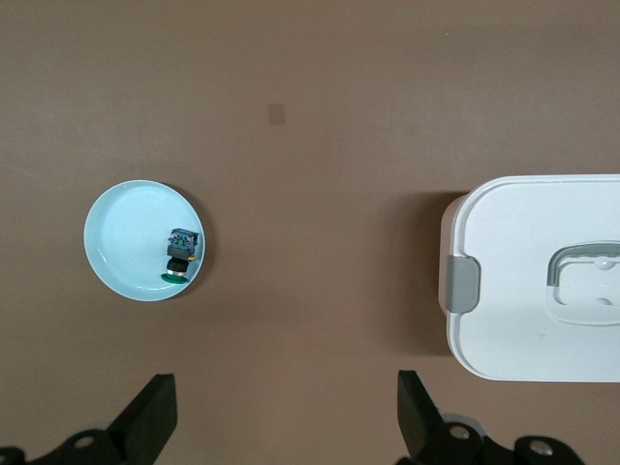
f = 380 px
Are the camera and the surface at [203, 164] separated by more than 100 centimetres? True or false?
false
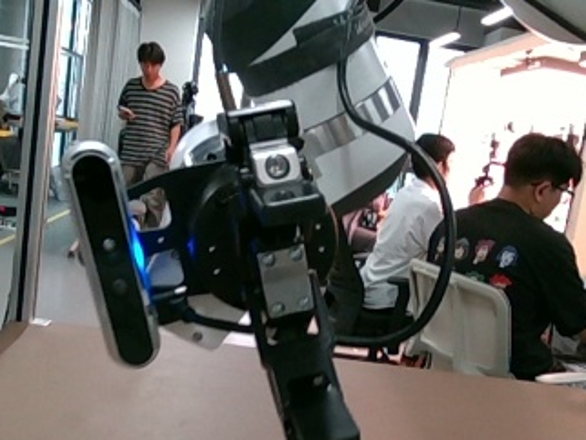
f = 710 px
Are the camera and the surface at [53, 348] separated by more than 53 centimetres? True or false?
true
